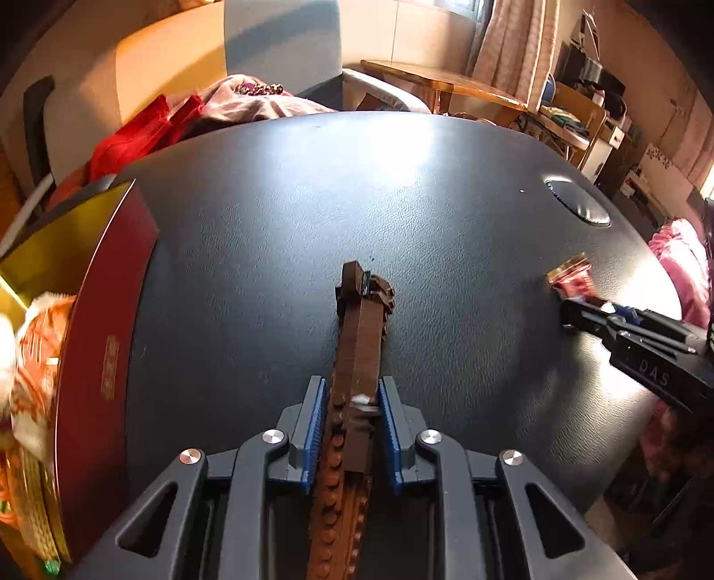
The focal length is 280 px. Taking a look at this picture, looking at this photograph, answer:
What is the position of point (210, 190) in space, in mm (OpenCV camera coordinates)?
(-137, -118, 223)

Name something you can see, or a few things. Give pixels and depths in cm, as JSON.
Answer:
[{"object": "wooden table", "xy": [446, 85], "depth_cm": 58.5}, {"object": "black padded table", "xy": [313, 201], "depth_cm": 21.4}, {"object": "long brown brick-built strip", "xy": [357, 339], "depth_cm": 11.9}]

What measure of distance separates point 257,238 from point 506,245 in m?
0.202

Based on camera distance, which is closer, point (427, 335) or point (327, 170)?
point (427, 335)

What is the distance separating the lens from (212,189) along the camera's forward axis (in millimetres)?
224

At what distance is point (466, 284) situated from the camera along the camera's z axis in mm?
176

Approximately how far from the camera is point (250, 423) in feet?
0.393

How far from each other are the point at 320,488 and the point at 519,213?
0.295 meters

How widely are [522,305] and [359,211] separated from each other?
0.473 feet

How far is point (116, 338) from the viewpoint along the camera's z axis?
0.114 m

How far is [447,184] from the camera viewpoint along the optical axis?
248mm

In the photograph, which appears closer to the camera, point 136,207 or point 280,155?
point 136,207

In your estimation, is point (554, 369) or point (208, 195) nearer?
point (554, 369)

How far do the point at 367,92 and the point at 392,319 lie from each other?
74.2 cm

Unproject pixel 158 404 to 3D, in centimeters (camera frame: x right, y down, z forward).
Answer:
(-10.6, 5.1, 11.7)

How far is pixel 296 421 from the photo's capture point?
0.293 feet

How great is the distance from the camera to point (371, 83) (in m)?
0.551

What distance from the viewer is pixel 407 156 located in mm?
275
